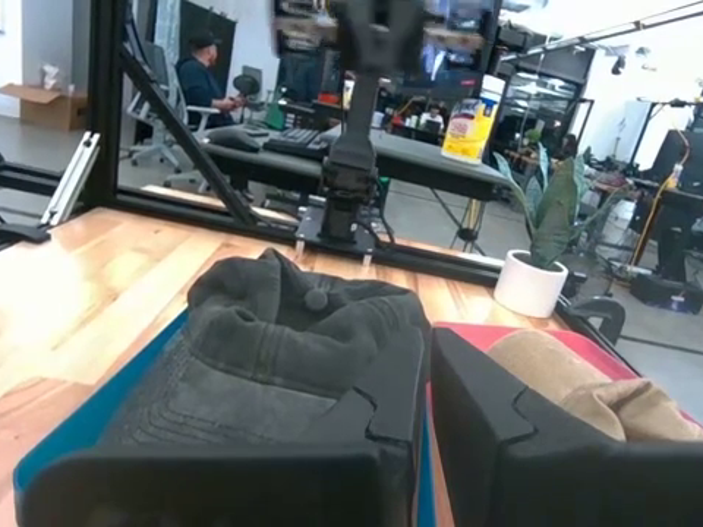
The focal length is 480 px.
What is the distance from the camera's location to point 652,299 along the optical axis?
11.796ft

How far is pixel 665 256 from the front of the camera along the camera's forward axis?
3.694 metres

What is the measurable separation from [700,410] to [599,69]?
11.634 ft

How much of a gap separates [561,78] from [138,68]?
491.1 cm

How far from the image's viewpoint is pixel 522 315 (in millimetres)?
689

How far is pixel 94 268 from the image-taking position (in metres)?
0.547

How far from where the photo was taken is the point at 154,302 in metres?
0.505

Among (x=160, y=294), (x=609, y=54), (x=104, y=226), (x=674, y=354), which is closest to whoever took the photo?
(x=160, y=294)

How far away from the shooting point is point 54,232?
616 mm

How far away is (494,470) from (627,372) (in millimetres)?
505

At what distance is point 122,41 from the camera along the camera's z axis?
65.8cm

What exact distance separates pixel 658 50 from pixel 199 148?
5.153m

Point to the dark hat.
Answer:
(286,365)

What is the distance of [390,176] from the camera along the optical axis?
3.629 feet

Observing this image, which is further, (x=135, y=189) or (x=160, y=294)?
(x=135, y=189)

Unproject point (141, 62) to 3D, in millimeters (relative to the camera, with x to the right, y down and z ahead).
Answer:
(-292, -281, 682)

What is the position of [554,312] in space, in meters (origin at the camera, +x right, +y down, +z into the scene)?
(0.317, 0.077, 0.720)

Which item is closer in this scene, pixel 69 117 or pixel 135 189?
pixel 135 189
